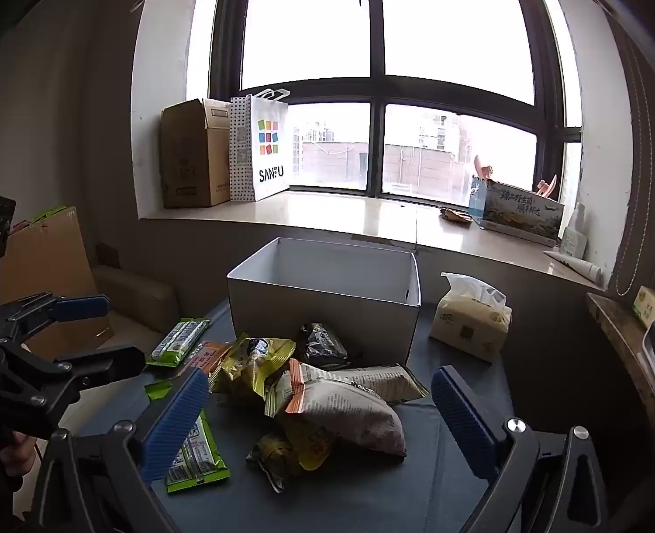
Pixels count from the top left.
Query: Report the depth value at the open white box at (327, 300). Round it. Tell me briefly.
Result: Around 37 centimetres.
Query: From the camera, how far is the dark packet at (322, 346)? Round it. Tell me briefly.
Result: Somewhere near 31 centimetres.
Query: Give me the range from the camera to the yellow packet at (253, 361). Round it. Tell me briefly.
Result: The camera is 28 centimetres from the yellow packet at (253, 361).
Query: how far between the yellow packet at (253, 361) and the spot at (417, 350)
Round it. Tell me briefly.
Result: Roughly 29 centimetres in a straight line.
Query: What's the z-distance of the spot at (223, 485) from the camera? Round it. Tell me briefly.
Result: Its depth is about 20 centimetres.
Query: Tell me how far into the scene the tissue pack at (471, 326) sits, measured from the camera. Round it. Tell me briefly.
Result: The camera is 40 centimetres from the tissue pack at (471, 326).
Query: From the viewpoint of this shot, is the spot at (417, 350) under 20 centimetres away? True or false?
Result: false
